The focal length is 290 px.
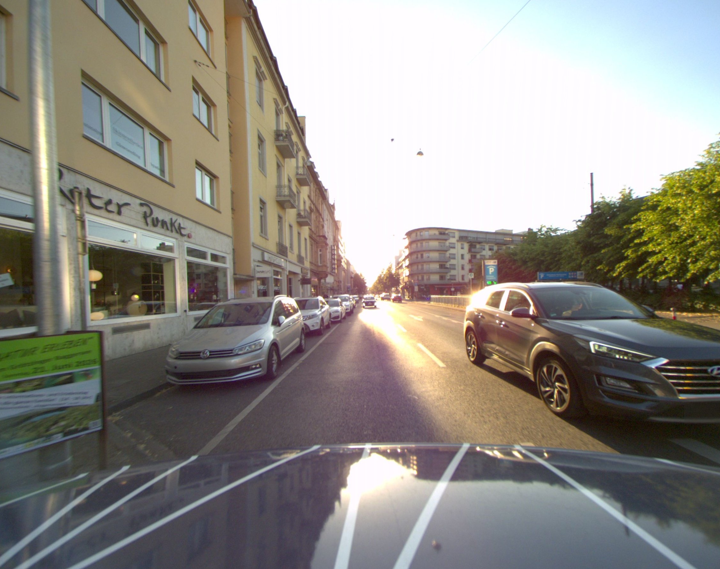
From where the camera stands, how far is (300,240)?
28.4 m

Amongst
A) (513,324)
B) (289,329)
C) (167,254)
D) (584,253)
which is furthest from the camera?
(584,253)

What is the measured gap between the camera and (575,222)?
23035mm

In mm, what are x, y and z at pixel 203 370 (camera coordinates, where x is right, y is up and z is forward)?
(-2531, -1399, 4705)

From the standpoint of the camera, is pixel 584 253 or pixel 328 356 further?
pixel 584 253

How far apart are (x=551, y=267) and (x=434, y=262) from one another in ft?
141

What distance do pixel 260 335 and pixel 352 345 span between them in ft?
15.0

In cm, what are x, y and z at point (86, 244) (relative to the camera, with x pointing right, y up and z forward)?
(-629, 91, 691)

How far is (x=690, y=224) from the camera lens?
11935mm

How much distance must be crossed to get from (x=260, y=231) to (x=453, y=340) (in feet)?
43.6

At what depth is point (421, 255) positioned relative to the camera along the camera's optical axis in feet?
247

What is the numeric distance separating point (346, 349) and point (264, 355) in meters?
4.13

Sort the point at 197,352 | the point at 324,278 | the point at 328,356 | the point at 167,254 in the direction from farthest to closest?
the point at 324,278 > the point at 167,254 > the point at 328,356 > the point at 197,352

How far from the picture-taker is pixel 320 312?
12267 mm

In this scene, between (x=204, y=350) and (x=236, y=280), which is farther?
(x=236, y=280)

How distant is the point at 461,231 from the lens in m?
77.4

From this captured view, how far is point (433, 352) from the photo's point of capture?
26.3 feet

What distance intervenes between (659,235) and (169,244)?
23064 mm

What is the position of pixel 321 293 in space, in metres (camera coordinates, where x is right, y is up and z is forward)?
(-5.09, -1.21, 38.78)

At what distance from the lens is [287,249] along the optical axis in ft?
76.0

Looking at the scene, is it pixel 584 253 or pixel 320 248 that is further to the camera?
pixel 320 248

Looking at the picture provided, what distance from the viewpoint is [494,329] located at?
194 inches

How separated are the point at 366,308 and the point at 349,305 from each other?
10614 mm
